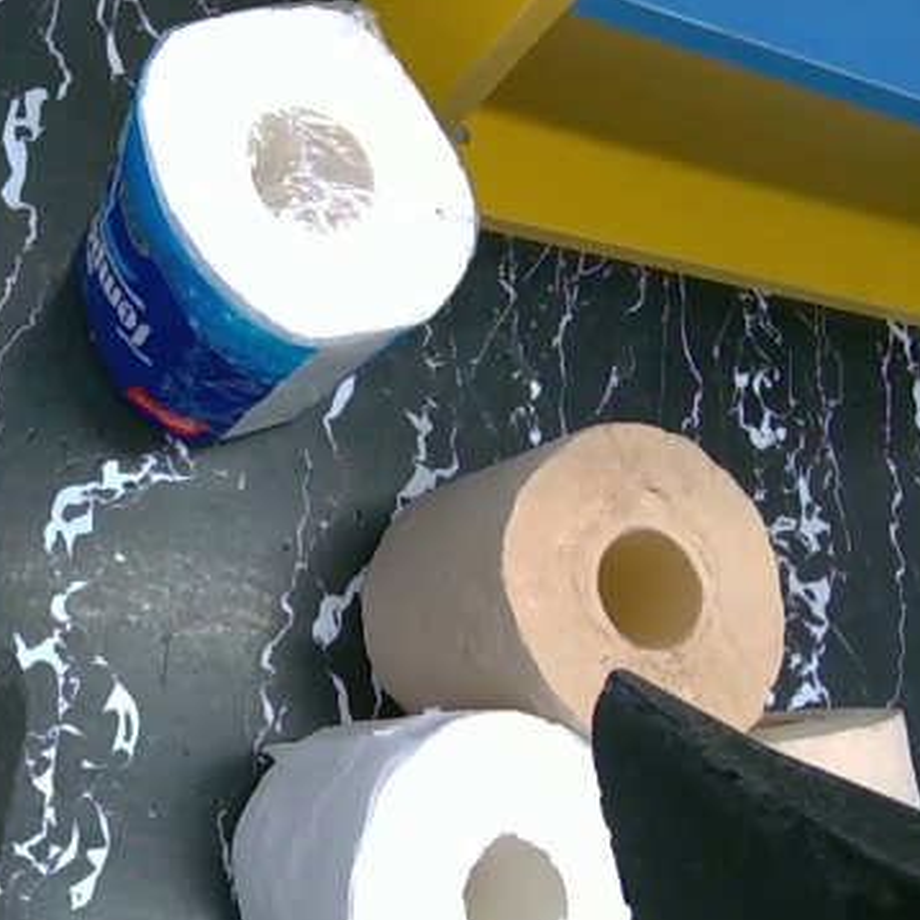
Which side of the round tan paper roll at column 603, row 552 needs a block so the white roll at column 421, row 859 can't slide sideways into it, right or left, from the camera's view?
Left.
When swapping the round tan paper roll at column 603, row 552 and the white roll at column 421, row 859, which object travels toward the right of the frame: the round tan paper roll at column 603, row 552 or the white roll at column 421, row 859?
The white roll.
